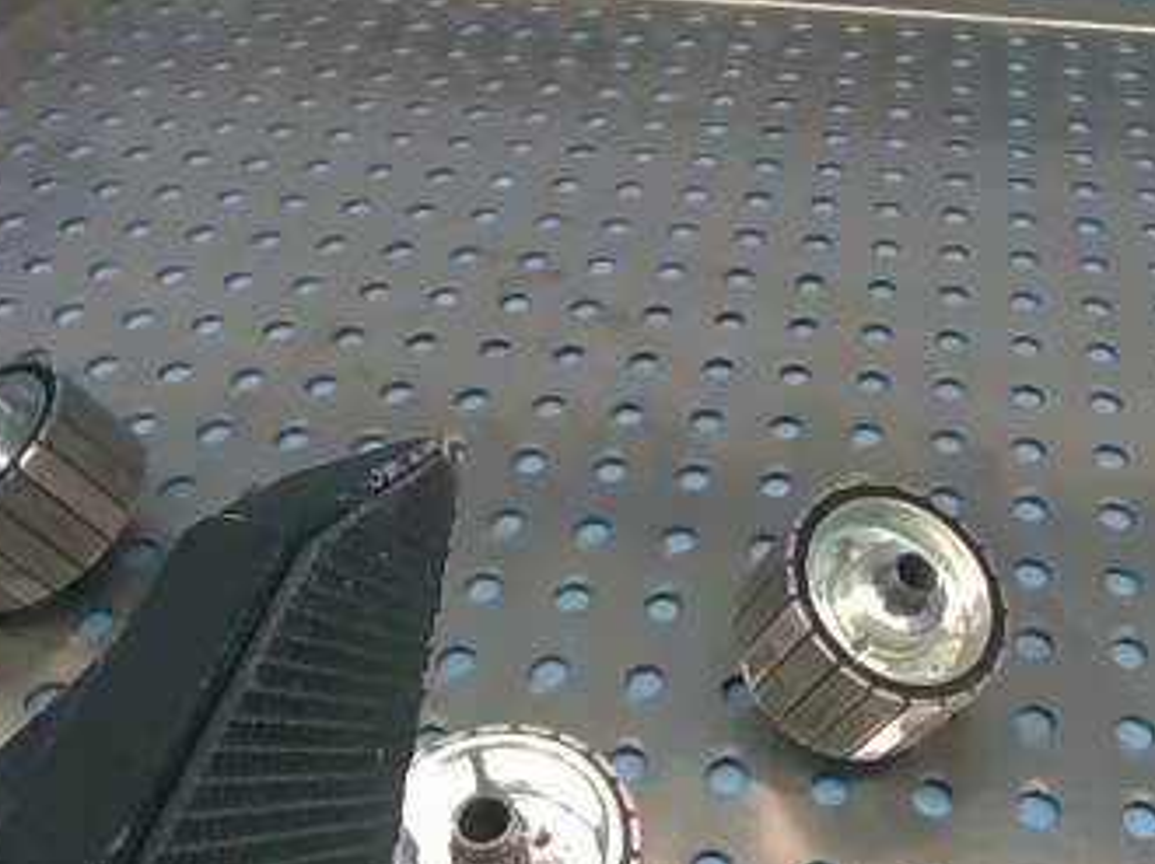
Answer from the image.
Grasp planning: width of the metal roller at pixel 873,624? Round it.

~3 cm

